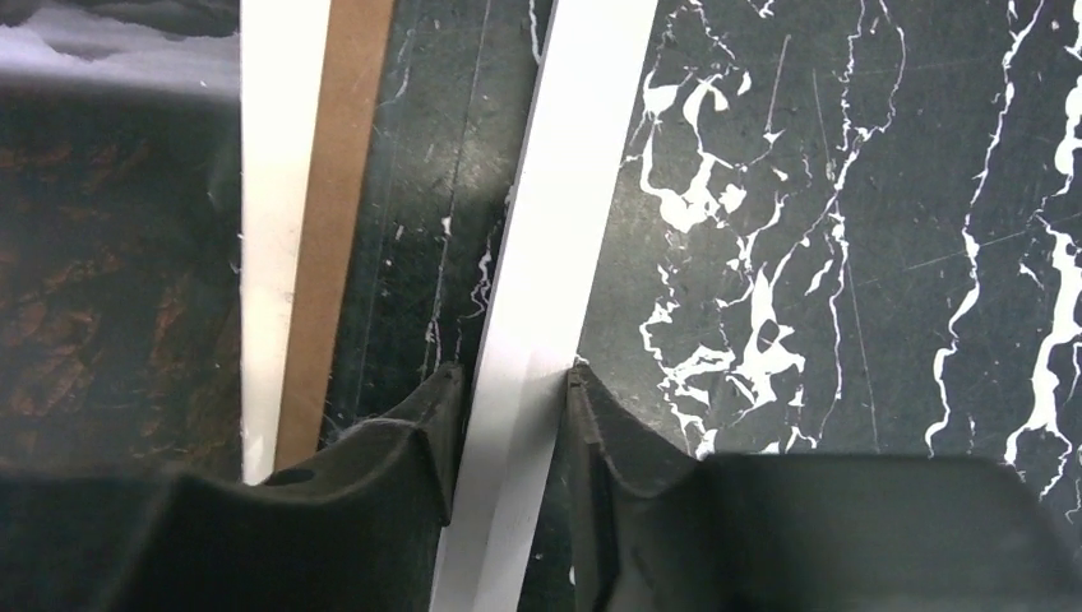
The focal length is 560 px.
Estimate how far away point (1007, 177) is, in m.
0.163
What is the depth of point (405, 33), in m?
0.138
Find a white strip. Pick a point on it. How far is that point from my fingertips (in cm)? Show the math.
Where the fingertips would meet: pixel (512, 377), depth ~ 14.9 cm
White strip: pixel (599, 28), depth ~ 14.0 cm
Forward = object depth - fingertip depth = 14.0 - 14.9 = -0.9 cm
Right of the fingertips ~ 2.2 cm
Down from the fingertips ~ -9.0 cm
Straight-line distance = sqrt(forward**2 + right**2 + down**2) = sqrt((-0.9)**2 + 2.2**2 + (-9.0)**2) = 9.3 cm
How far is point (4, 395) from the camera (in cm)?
13.6
